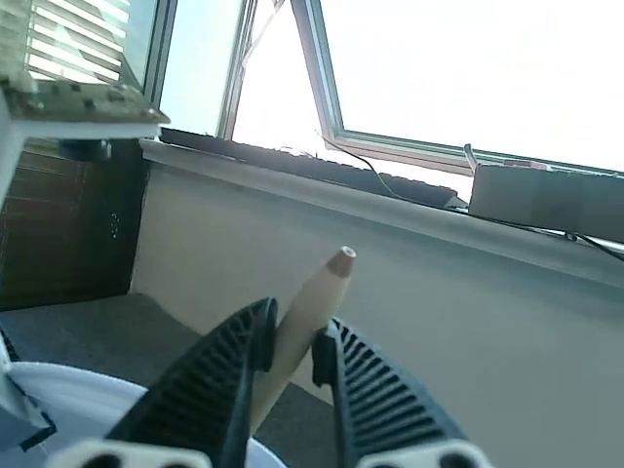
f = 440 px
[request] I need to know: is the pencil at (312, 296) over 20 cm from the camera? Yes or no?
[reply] no
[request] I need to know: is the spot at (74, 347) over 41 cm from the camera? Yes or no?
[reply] yes
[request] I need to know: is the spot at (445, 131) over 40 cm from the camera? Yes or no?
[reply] yes
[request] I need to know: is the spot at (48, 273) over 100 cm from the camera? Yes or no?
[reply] no
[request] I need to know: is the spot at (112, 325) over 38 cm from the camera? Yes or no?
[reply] yes
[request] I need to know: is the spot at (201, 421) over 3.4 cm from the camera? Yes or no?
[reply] yes
